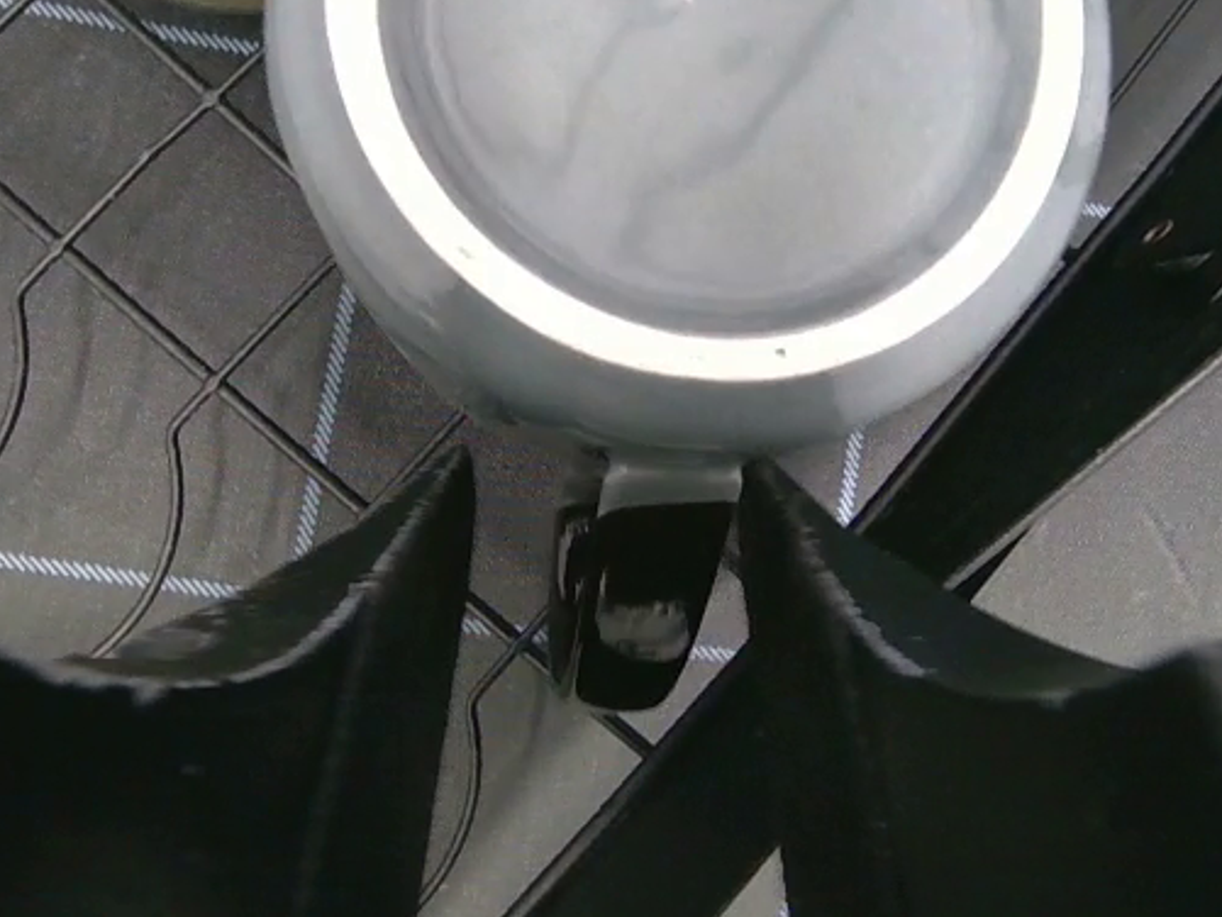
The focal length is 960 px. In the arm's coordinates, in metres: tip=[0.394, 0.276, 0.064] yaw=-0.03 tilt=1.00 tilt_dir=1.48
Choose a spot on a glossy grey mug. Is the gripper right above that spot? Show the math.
Glossy grey mug: at (693, 91)
Spot straight below the gripper: (605, 479)
Offset right in the image ≈ 0.006 m
Offset up in the image ≈ 0.042 m
Image right, in the arm's axes = (cos(yaw), sin(yaw)) = (cos(-0.03), sin(-0.03)) = (1.000, -0.030)
Image up, in the arm's axes = (-sin(yaw), cos(yaw)) = (0.030, 1.000)
Move = offset right × image right + offset up × image up = 0.006 × (1.000, -0.030) + 0.042 × (0.030, 1.000) = (0.007, 0.042) m
New position = tip + move = (0.394, 0.276) + (0.007, 0.042) = (0.401, 0.318) m
Distance to move = √(0.007² + 0.042²) = 0.043 m
Lined up (within 0.02 m)? 0.043 ≥ 0.02, so no
